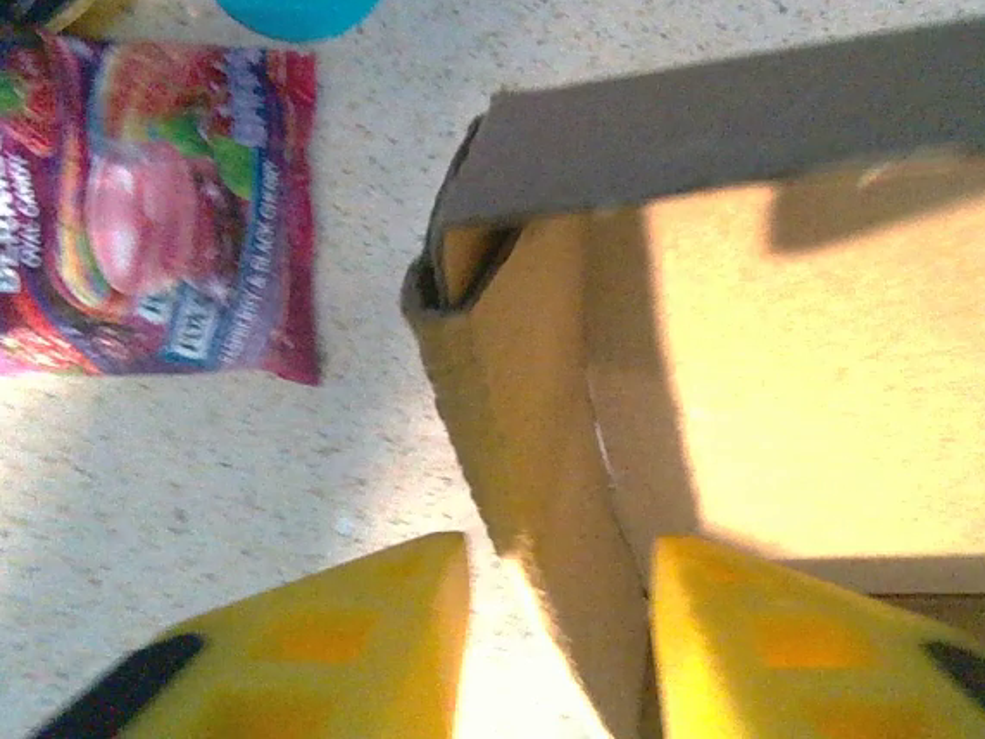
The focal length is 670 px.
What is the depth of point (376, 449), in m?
0.281
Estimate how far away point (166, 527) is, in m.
0.269
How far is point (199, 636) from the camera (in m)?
0.064
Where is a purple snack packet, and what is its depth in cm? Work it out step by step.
Position in the image: (157, 213)
Opposite edges: (160, 44), (160, 372)
Span in pixels = 372 − 44 = 328 px
Actual span ≈ 11.5 cm
Depth = focal length × actual span / span in pixels = 670 × 11.5 / 328 = 23.5 cm
